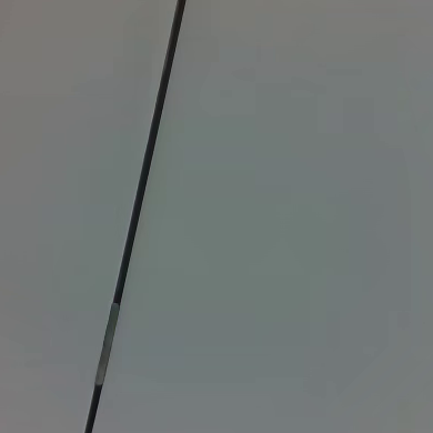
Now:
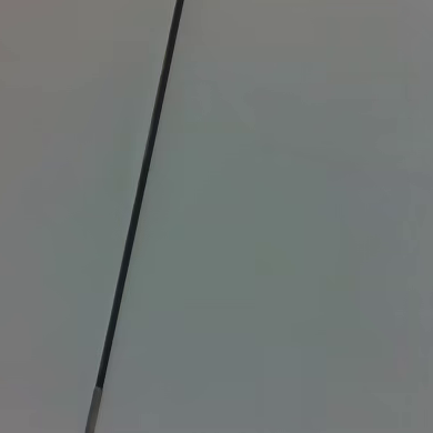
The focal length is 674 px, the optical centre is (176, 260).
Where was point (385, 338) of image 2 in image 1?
[405, 258]
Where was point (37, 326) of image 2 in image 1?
[55, 242]
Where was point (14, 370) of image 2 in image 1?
[33, 284]
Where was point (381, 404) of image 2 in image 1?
[397, 324]
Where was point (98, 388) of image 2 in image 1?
[115, 303]
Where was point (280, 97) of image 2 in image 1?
[305, 7]
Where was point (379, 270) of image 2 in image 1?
[401, 189]
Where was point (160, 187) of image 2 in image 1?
[179, 101]
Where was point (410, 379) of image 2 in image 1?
[428, 299]
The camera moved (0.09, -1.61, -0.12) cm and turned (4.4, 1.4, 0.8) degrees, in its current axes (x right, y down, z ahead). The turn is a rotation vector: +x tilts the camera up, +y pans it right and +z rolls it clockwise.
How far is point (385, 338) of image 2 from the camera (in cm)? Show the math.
In image 1: (405, 258)
Lens distortion: small
Without the rotation = (405, 258) rotated by (-4.4, -1.4, -0.8) degrees = (388, 307)
Shift in y = 307 − 338 = -31 px
Pixels from centre = 307 − 260 = 47 px
Depth = (focal length × move down − pixels from centre × move ahead) ÷ shift = (674 × (-1.61) − 47 × (-0.12)) ÷ (-31) = (-1085.14 − (-5.64)) ÷ (-31) = -1079.5 ÷ (-31) = 34.8 cm
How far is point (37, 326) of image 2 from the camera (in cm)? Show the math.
In image 1: (55, 242)
Lens distortion: small
Without the rotation = (55, 242) rotated by (-4.4, -1.4, -0.8) degrees = (38, 296)
Shift in y = 296 − 326 = -30 px
Pixels from centre = 296 − 260 = 36 px
Depth = (focal length × move down − pixels from centre × move ahead) ÷ shift = (674 × (-1.61) − 36 × (-0.12)) ÷ (-30) = (-1085.14 − (-4.32)) ÷ (-30) = -1080.82 ÷ (-30) = 36.0 cm
